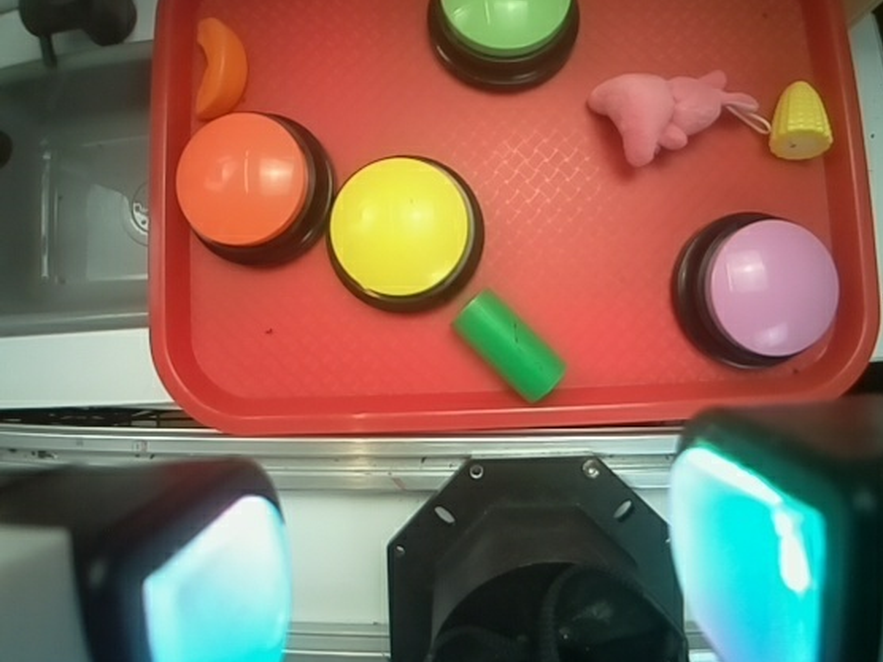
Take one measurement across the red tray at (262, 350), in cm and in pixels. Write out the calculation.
Physical size ≈ 40.6 cm
Opposite edges: (153, 177), (866, 171)
Size in the image = √((866 − 153)² + (177 − 171)²) = 713 px
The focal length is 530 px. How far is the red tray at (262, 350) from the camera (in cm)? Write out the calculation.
Distance from the camera = focal length × physical size / size in the image = 530 × 40.6 / 713 = 30.2 cm
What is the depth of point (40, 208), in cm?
30.2
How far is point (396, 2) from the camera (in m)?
0.306
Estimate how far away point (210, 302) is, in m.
0.292
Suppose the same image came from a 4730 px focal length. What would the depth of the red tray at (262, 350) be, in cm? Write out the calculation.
Distance from the camera = focal length × physical size / size in the image = 4730 × 40.6 / 713 = 269.3 cm
